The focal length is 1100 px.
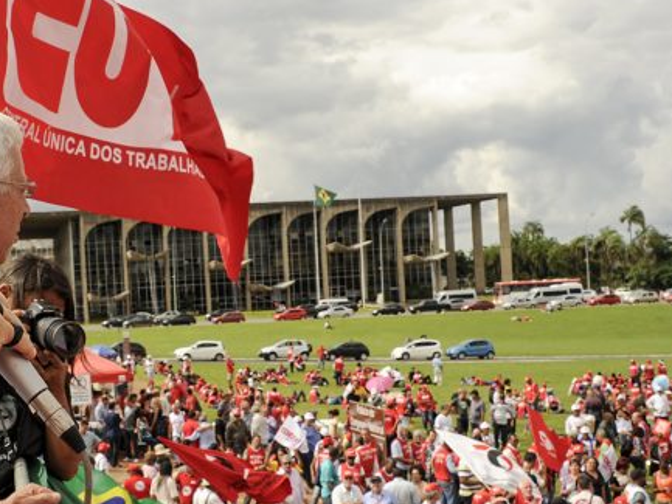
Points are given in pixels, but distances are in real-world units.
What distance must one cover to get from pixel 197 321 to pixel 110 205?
73534 millimetres

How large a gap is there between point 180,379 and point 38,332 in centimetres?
3812

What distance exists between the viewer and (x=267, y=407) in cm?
3050

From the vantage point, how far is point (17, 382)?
1.76 meters

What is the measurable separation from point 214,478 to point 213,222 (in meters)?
2.02

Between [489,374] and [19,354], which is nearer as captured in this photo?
[19,354]

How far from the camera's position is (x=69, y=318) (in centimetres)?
216

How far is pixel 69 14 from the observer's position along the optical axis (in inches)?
221

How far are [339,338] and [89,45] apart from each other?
56.3m

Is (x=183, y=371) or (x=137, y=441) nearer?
(x=137, y=441)

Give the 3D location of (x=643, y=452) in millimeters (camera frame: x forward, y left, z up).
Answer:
(26121, -7203, -4724)

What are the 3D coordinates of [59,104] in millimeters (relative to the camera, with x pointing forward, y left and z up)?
(5542, 1399, 744)

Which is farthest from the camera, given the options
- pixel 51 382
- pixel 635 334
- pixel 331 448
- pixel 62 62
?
pixel 635 334

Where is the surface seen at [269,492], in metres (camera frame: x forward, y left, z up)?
(8.08, 0.50, -1.79)

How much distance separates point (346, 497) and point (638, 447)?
1133 centimetres

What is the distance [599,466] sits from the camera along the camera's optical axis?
21.2 metres

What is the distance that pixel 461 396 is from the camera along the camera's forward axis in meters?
32.1

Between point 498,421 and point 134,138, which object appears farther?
point 498,421

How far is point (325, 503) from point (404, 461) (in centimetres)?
212

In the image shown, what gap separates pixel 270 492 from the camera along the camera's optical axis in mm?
8136

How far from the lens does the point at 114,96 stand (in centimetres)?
592

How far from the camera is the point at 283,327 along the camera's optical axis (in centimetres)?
6746

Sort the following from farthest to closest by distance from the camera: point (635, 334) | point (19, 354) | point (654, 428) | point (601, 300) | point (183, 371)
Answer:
point (601, 300)
point (635, 334)
point (183, 371)
point (654, 428)
point (19, 354)
